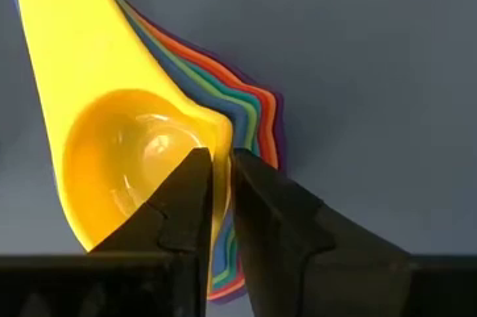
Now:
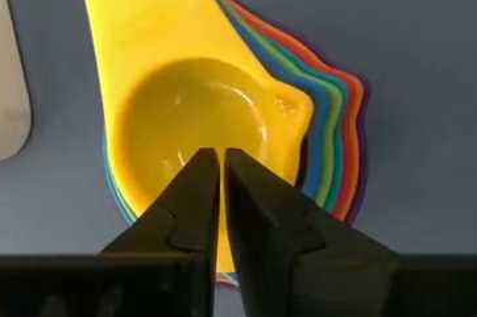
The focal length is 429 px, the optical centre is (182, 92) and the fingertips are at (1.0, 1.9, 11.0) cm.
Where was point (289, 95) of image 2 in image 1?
[207, 118]
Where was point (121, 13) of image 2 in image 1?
[59, 56]
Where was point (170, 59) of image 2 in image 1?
[105, 93]
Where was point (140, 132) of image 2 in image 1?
[86, 163]
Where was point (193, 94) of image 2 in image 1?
[128, 118]
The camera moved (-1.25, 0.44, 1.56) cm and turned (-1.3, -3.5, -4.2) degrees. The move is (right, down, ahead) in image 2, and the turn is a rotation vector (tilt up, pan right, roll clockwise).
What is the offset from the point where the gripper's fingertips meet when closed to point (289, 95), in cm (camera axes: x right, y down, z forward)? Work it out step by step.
In image 1: (207, 118)
Lens distortion: small
Without the rotation = (207, 118) rotated by (1.3, 3.5, 4.2) degrees = (232, 111)
Parallax in x = 232 - 289 = -57 px
Pixels from centre = 232 - 182 = 50 px
Depth = (focal length * move right - pixels from centre * move ahead) / parallax = (429 * (-1.25) - 50 * 1.56) / (-57) = (-536.25 - 78) / (-57) = -614.25 / (-57) = 10.8 cm
Right of the camera = (x - centre x) * depth / focal length = (289 - 182) * 10.8 / 429 = 2.7 cm
Down from the camera = (y - centre y) * depth / focal length = (95 - 92) * 10.8 / 429 = 0.1 cm
From the fingertips = (right, down, depth) - fingertips = (2.7, 0.1, 10.8) - (1.0, 1.9, 11.0) = (1.7, -1.8, -0.2) cm
Is that point where the fingertips would close? maybe
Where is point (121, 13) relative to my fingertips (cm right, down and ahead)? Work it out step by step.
In image 1: (59, 56)
Lens distortion: small
Without the rotation = (59, 56) rotated by (1.3, 3.5, 4.2) degrees = (90, 39)
Parallax in x = 90 - 121 = -31 px
Pixels from centre = 90 - 182 = -92 px
Depth = (focal length * move right - pixels from centre * move ahead) / parallax = (429 * (-1.25) - (-92) * 1.56) / (-31) = (-536.25 - (-143.52)) / (-31) = -392.73 / (-31) = 12.7 cm
Right of the camera = (x - centre x) * depth / focal length = (121 - 182) * 12.7 / 429 = -1.8 cm
Down from the camera = (y - centre y) * depth / focal length = (13 - 92) * 12.7 / 429 = -2.3 cm
From the fingertips = (right, down, depth) - fingertips = (-1.8, -2.3, 12.7) - (1.0, 1.9, 11.0) = (-2.8, -4.2, 1.7) cm
Is that point where the fingertips would close? no
